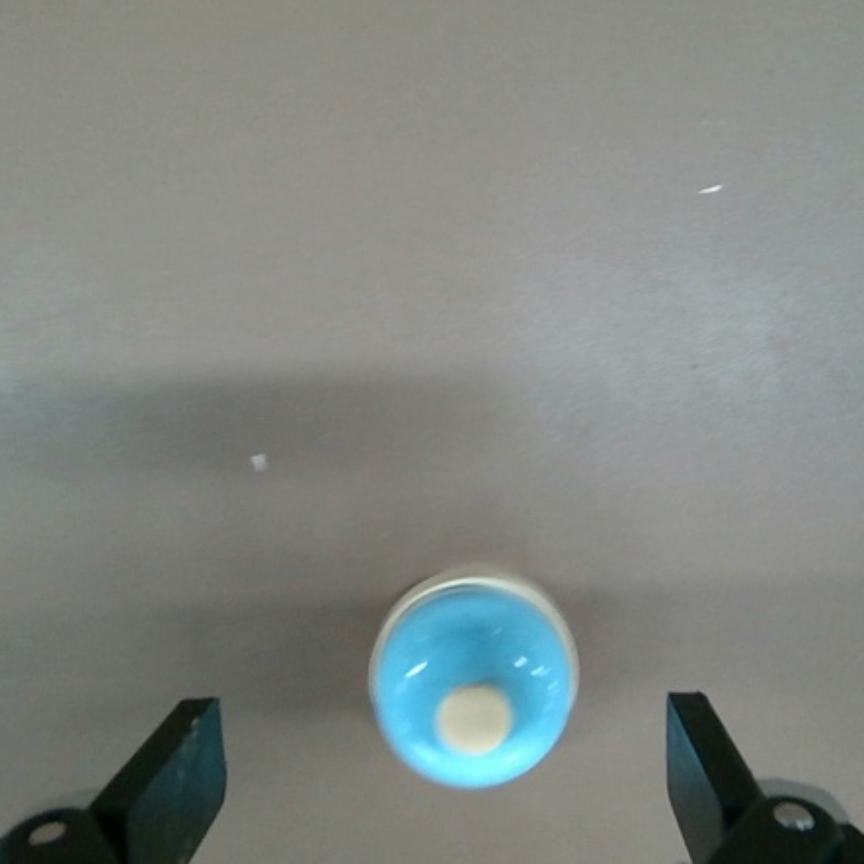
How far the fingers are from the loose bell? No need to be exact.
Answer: 0.04 m
